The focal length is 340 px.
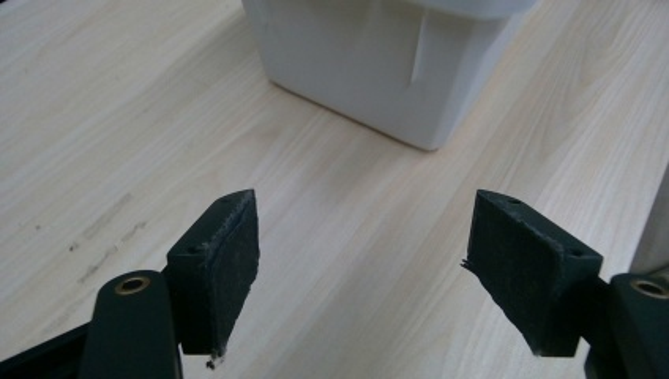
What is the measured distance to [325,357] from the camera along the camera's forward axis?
0.616 ft

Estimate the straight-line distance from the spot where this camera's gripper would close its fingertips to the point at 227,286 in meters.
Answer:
0.052

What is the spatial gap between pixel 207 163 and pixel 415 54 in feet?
0.536

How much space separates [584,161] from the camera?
0.778 ft

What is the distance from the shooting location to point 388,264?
21.0cm

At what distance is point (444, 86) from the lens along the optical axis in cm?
18.6

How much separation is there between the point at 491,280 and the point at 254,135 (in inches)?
8.29

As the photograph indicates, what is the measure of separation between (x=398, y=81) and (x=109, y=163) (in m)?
0.220

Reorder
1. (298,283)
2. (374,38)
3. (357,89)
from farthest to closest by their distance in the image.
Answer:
(357,89) > (298,283) > (374,38)

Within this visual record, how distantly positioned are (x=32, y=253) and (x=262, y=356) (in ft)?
0.566

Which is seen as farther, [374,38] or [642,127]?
[642,127]

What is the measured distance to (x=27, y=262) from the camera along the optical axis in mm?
223

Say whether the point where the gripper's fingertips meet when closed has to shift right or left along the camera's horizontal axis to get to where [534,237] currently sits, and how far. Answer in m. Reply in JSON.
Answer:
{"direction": "right", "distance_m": 0.034}

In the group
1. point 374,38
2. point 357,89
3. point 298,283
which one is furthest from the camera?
point 357,89

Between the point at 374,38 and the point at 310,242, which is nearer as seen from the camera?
the point at 374,38

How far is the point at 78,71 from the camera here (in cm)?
30.9

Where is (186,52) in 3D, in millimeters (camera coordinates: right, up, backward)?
(-134, 125, -312)

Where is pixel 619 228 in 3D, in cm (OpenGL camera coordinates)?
(18.1, -2.5, -21.4)

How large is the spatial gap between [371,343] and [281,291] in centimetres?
6.0

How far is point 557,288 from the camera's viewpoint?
6.9cm

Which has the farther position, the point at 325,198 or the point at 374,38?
the point at 325,198

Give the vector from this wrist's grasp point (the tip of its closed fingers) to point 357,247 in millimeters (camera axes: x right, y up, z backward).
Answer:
(5, -30, -104)

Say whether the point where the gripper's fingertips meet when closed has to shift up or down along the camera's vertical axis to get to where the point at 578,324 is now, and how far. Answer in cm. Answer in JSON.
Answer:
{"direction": "down", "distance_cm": 2.2}

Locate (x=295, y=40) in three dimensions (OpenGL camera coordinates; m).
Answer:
(-0.024, 0.096, -0.220)

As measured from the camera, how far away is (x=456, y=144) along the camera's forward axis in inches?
9.80

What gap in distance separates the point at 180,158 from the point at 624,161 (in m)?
0.318

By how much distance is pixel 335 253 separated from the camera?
0.706 feet
